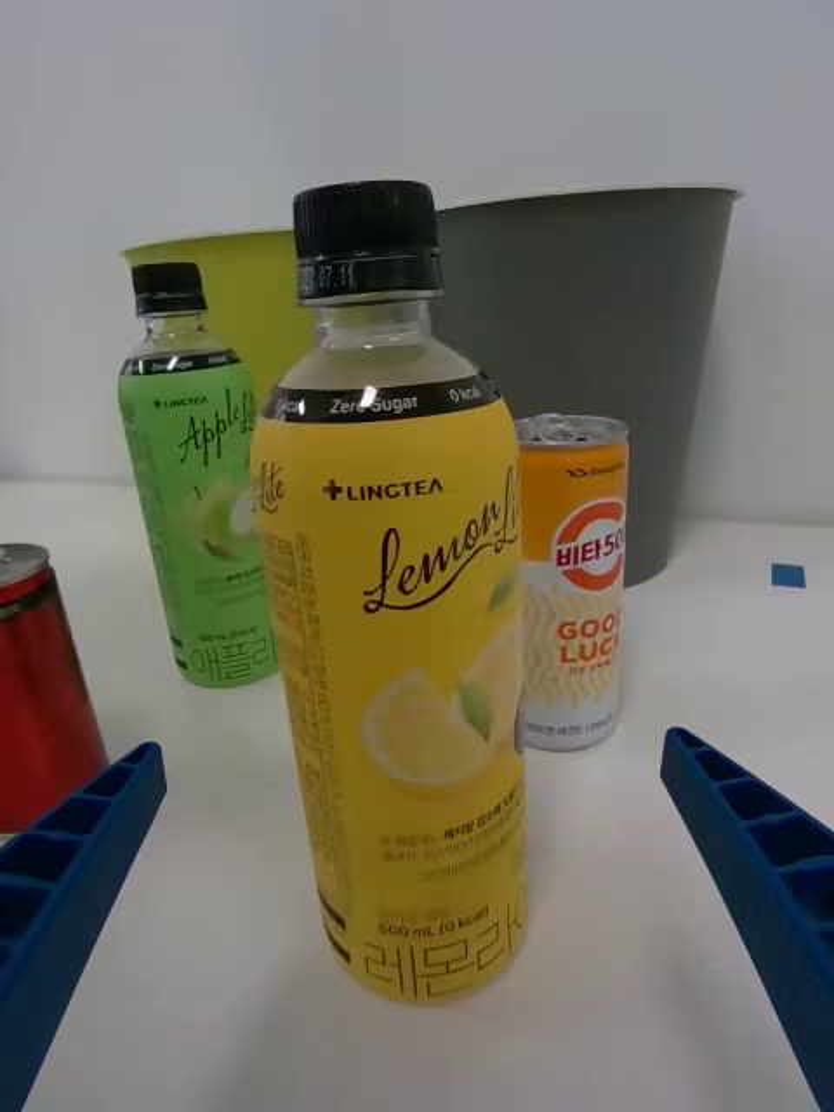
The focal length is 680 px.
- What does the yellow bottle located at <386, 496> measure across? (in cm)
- Approximately 5.9 cm.
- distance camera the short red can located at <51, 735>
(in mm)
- 257 mm from the camera.
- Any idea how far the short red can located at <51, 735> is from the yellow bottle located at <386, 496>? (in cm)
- Roughly 19.7 cm.
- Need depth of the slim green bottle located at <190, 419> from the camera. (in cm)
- Maybe 30.7 cm.
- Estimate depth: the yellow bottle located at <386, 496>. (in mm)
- Estimated at 134 mm.
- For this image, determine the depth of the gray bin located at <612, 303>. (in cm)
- Looks like 35.6 cm.
